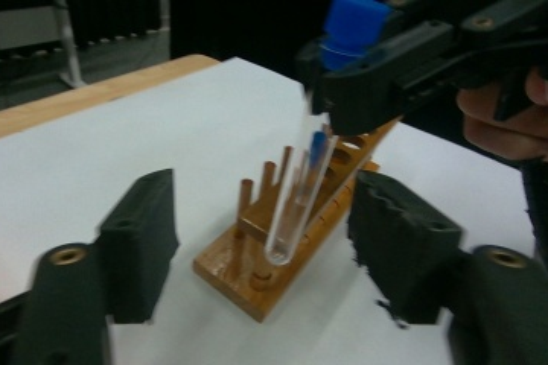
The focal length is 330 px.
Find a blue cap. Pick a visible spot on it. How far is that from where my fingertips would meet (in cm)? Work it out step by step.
Where the fingertips would meet: at (261, 205), depth ≈ 11.4 cm
Blue cap: at (356, 17), depth ≈ 9.3 cm
Ahead = object depth - fingertip depth = 9.3 - 11.4 = -2.1 cm
Right of the fingertips ≈ 2.5 cm
Down from the fingertips ≈ -5.4 cm
Straight-line distance = sqrt(ahead^2 + right^2 + down^2) = sqrt((-2.1)^2 + 2.5^2 + (-5.4)^2) = 6.3 cm
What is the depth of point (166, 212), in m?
0.087
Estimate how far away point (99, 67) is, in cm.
199.3
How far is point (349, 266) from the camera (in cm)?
28.4
